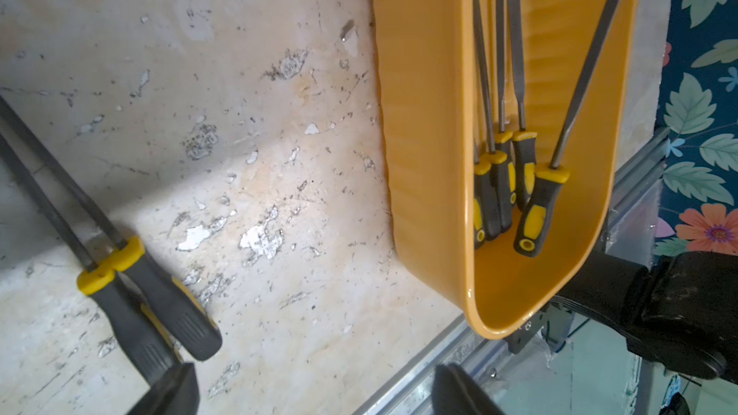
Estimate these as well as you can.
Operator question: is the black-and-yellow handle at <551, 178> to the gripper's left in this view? no
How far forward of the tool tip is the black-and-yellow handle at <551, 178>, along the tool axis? 14.0 cm
